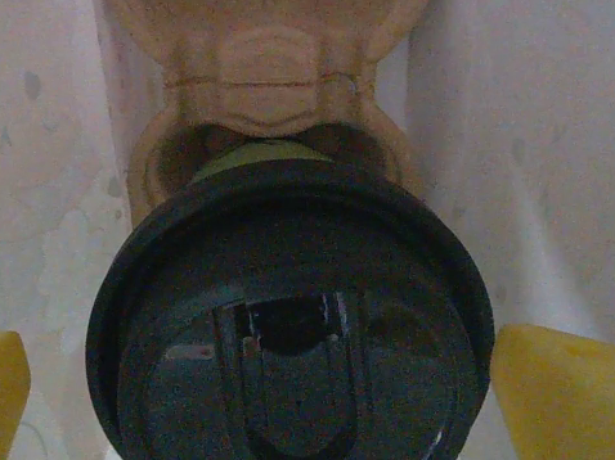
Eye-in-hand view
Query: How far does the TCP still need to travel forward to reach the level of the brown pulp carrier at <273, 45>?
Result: I'd say 3.7 inches.
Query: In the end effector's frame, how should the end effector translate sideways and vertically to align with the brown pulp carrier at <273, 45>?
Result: The gripper should go 0.2 inches right and 1.4 inches up.
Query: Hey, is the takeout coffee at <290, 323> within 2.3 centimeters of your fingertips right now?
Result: Yes.
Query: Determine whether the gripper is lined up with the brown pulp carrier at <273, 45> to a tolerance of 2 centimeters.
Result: No.
